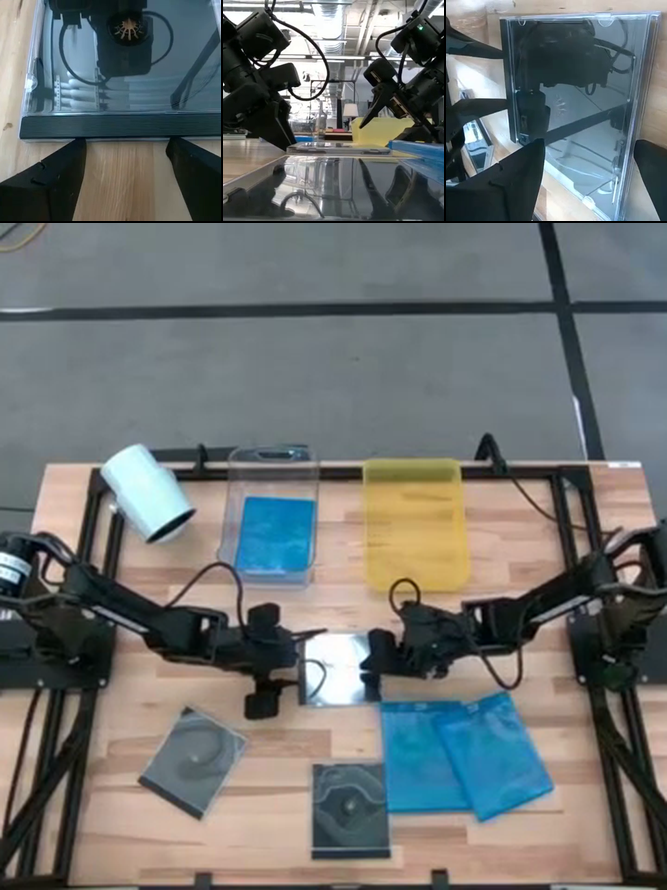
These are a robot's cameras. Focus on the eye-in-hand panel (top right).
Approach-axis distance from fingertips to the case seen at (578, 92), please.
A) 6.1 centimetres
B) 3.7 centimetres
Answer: B) 3.7 centimetres
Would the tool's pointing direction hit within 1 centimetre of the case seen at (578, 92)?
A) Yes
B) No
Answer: B) No
